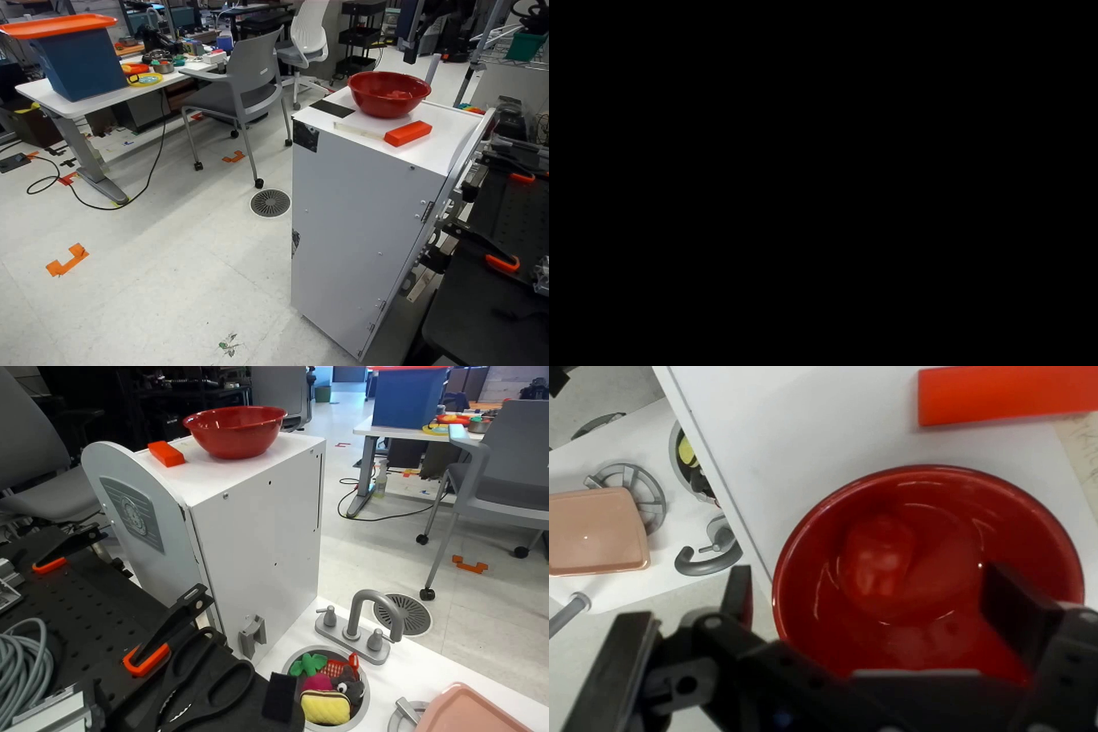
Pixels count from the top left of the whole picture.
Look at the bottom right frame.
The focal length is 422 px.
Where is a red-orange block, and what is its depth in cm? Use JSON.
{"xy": [1018, 387], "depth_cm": 21.6}
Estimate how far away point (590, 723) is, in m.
0.08
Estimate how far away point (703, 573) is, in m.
0.57
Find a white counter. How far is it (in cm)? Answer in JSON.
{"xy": [770, 414], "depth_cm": 25.2}
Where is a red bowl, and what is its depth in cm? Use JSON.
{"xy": [931, 629], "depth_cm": 27.7}
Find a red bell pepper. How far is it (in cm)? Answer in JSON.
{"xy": [880, 555], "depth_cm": 24.0}
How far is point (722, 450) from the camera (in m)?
0.26
